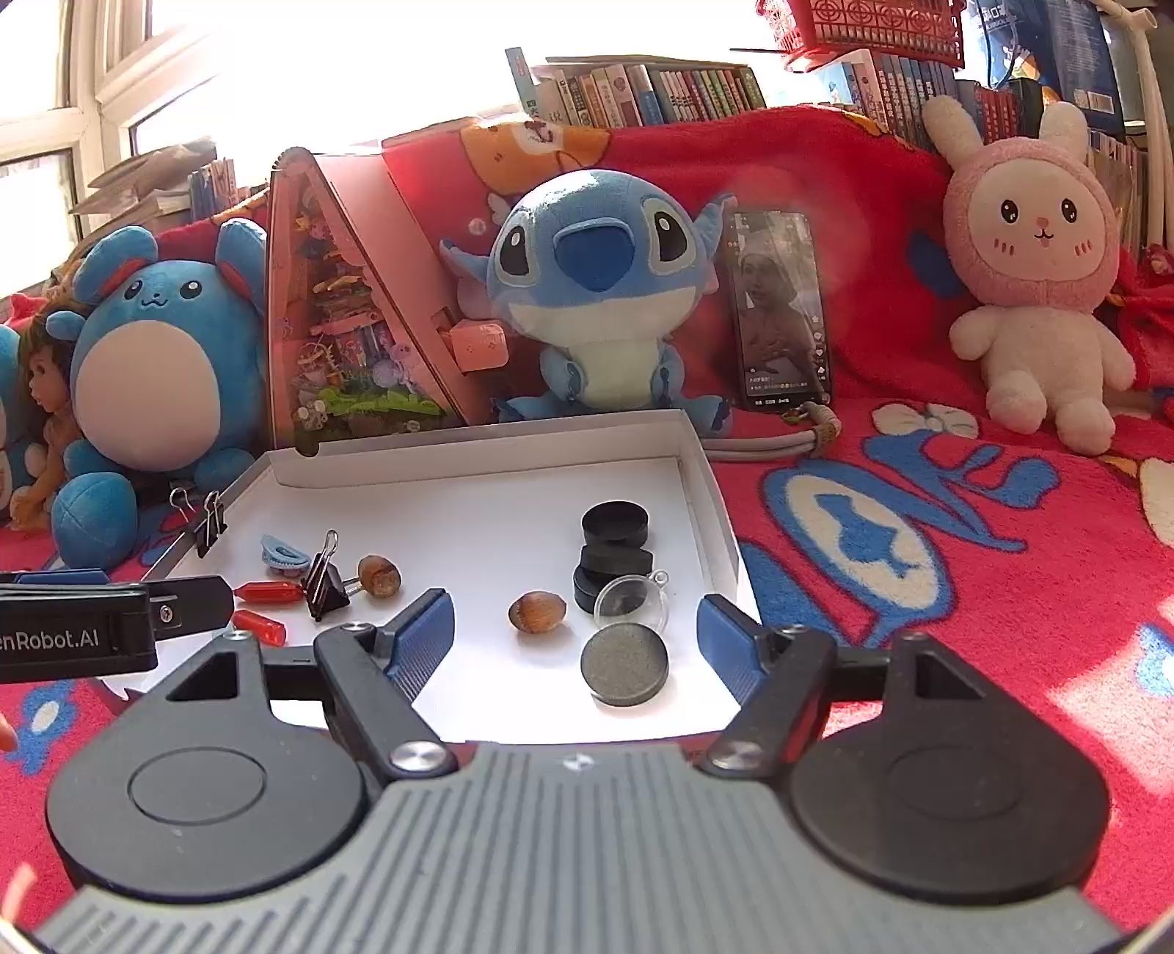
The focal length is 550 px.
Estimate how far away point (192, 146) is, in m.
0.401
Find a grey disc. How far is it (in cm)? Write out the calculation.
Location: (625, 657)
Edge pixels: (587, 683), (664, 644)
Size in pixels = √((664 - 587)² + (683 - 644)²) = 86 px
Physical size ≈ 3.2 cm
Depth = focal length × physical size / size in pixels = 550 × 3.2 / 86 = 20.5 cm
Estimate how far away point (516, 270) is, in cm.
32.8
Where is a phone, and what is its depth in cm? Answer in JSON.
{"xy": [768, 249], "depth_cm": 38.9}
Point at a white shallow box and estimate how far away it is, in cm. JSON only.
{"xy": [475, 511], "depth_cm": 31.6}
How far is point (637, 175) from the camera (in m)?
0.396
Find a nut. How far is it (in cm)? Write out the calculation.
Location: (536, 610)
Edge pixels: (508, 612), (565, 612)
Size in pixels = 565 - 508 = 57 px
Physical size ≈ 2.4 cm
Depth = focal length × physical size / size in pixels = 550 × 2.4 / 57 = 23.2 cm
